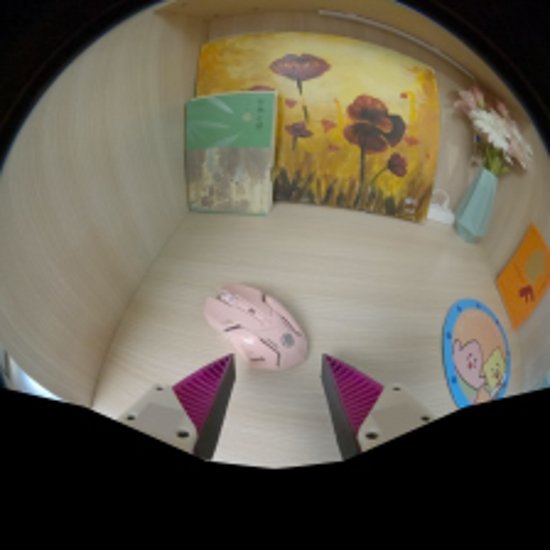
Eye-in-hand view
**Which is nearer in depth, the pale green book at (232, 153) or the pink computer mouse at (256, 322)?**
the pink computer mouse

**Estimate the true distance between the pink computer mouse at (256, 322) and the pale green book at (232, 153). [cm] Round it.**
29 cm

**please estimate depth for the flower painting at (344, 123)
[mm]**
300 mm

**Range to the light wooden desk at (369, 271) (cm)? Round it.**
30 cm

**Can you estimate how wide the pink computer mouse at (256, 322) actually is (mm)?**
63 mm

